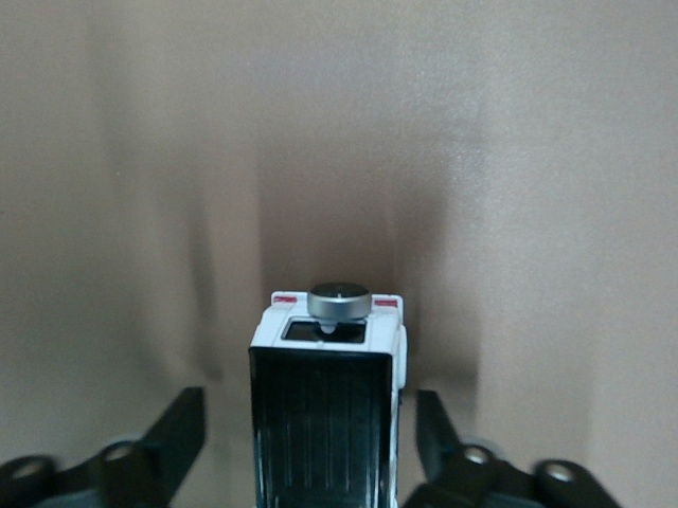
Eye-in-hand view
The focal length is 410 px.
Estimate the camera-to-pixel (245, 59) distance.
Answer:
15.0 centimeters
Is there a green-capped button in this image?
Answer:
Nope
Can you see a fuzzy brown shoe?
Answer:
Nope
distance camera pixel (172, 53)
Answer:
15.2 centimeters
